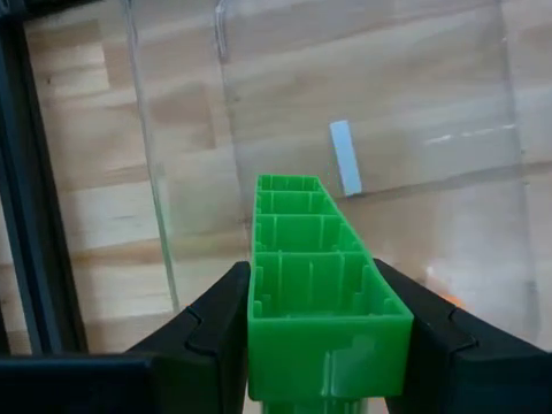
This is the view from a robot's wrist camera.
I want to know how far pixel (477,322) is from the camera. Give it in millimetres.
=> 68 mm
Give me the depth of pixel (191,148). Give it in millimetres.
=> 211 mm
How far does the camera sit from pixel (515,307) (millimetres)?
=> 192 mm
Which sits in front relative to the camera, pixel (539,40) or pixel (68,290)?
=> pixel (539,40)
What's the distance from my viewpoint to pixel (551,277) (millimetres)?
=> 189 mm
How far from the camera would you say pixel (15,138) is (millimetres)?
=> 207 mm
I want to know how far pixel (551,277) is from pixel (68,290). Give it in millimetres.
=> 268 mm
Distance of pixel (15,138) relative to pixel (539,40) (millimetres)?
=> 281 mm
